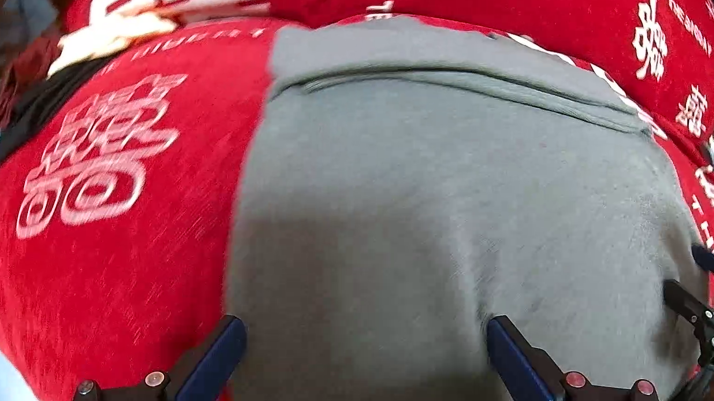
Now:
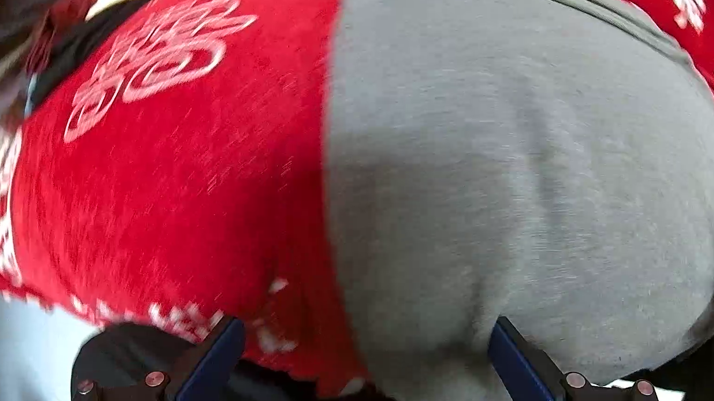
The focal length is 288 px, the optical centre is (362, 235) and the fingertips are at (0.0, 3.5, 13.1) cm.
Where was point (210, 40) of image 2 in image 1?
[134, 162]
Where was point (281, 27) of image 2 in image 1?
[201, 150]
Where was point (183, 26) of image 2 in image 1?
[116, 130]
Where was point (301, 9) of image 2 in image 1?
[224, 124]
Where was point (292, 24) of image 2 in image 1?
[212, 146]
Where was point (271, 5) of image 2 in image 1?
[199, 113]
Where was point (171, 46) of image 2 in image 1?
[102, 159]
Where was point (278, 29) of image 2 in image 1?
[197, 153]
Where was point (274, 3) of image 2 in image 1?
[202, 109]
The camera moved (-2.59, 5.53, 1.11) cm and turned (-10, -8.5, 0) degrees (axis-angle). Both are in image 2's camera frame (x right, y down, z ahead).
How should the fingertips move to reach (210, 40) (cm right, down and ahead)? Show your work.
In image 1: (134, 162)
Lens distortion: too large to triangulate
Estimated depth: about 13.6 cm
Right of the camera: about -9.9 cm
Down from the camera: about -12.7 cm
From the fingertips = (right, down, depth) - fingertips = (-9.9, -12.7, 13.6) - (0.0, 3.5, 13.1) = (-9.9, -16.2, 0.5) cm
Between the fingers? no
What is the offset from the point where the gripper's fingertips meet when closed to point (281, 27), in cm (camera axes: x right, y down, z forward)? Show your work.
In image 1: (201, 150)
Lens distortion: too large to triangulate
Estimated depth: about 13.7 cm
Right of the camera: about -4.9 cm
Down from the camera: about -12.7 cm
From the fingertips = (right, down, depth) - fingertips = (-4.9, -12.7, 13.7) - (0.0, 3.5, 13.1) = (-4.9, -16.2, 0.6) cm
Between the fingers? no
